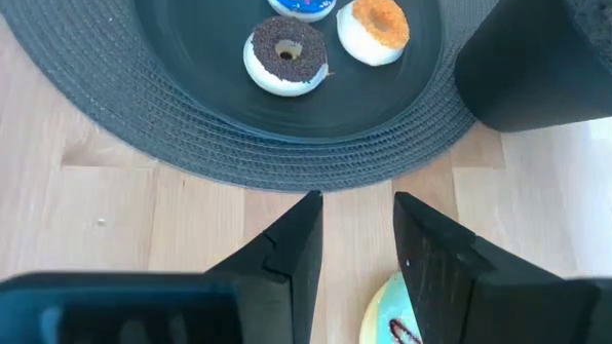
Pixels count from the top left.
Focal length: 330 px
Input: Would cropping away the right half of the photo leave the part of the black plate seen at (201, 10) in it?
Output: yes
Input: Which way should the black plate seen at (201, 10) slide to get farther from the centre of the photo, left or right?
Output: left
